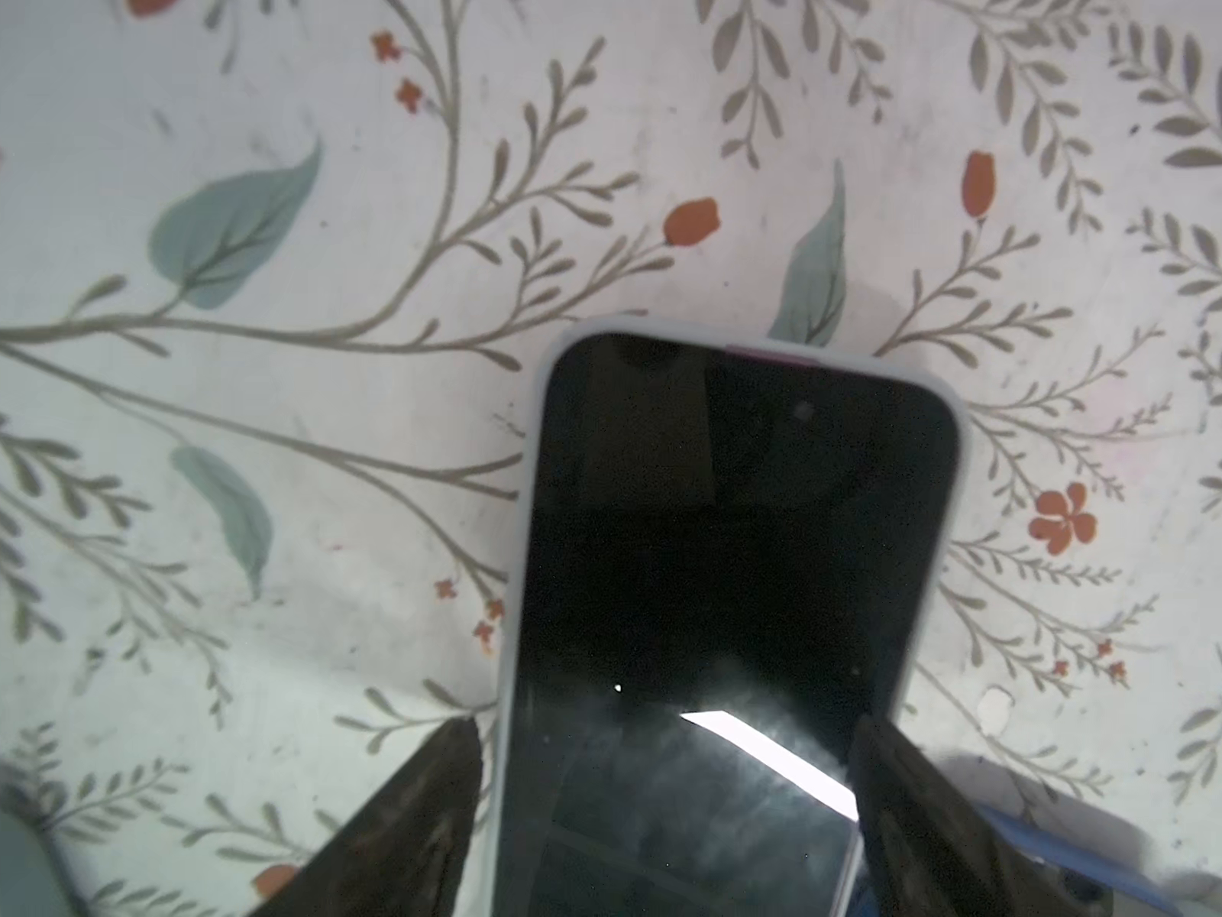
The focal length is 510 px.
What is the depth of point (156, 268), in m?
0.083
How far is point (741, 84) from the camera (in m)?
0.083
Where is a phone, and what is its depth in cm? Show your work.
Position in the image: (737, 498)
Endpoints: (514, 610), (905, 660)
Apparent span = sqrt((905 - 514)^2 + (660 - 610)^2) = 394 px
True span: about 7.4 cm
Distance = focal length * true span / apparent span = 510 * 7.4 / 394 = 9.6 cm
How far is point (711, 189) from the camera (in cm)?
8.6
